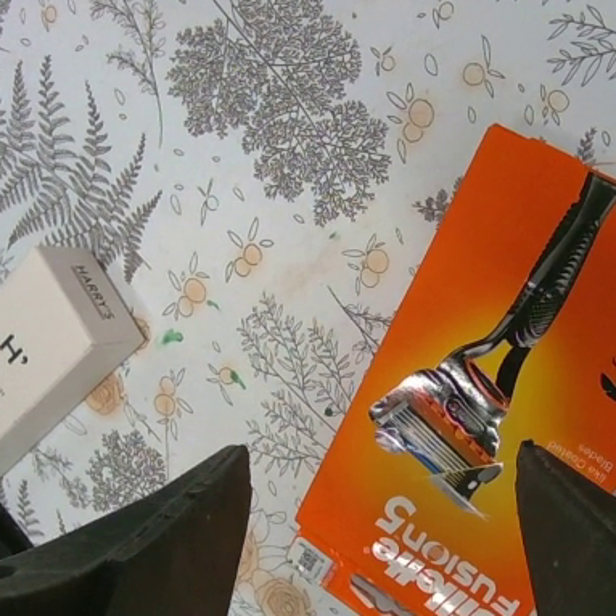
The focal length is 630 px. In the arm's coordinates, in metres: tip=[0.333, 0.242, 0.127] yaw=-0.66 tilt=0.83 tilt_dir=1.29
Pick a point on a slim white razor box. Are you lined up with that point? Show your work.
Slim white razor box: pixel (57, 327)
Going straight down, the gripper lands at: (475, 404)
Offset right in the picture ≈ -0.194 m
Offset up in the picture ≈ 0.025 m
Picture right, in the arm's axes = (cos(yaw), sin(yaw)) = (cos(-0.66), sin(-0.66)) = (0.790, -0.613)
Picture up, in the arm's axes = (-sin(yaw), cos(yaw)) = (0.613, 0.790)
Move = offset right × picture right + offset up × picture up = -0.194 × (0.790, -0.613) + 0.025 × (0.613, 0.790) = (-0.138, 0.139) m
New position = tip + move = (0.333, 0.242) + (-0.138, 0.139) = (0.195, 0.381) m
Length of the move = √((-0.138)² + 0.139²) = 0.196 m
Lined up (within 0.02 m)? 0.196 ≥ 0.02, so no
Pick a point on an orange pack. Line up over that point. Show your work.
Orange pack: pixel (571, 298)
Going straight down, the gripper lands at: (475, 404)
Offset right in the picture ≈ 0.033 m
Offset up in the picture ≈ 0.039 m
Picture right, in the arm's axes = (cos(yaw), sin(yaw)) = (cos(-0.66), sin(-0.66)) = (0.790, -0.613)
Picture up, in the arm's axes = (-sin(yaw), cos(yaw)) = (0.613, 0.790)
Move = offset right × picture right + offset up × picture up = 0.033 × (0.790, -0.613) + 0.039 × (0.613, 0.790) = (0.050, 0.011) m
New position = tip + move = (0.333, 0.242) + (0.050, 0.011) = (0.383, 0.253) m
Length of the move = √(0.050² + 0.011²) = 0.051 m
Lined up before moving (within 0.02 m)? 0.051 ≥ 0.02, so no
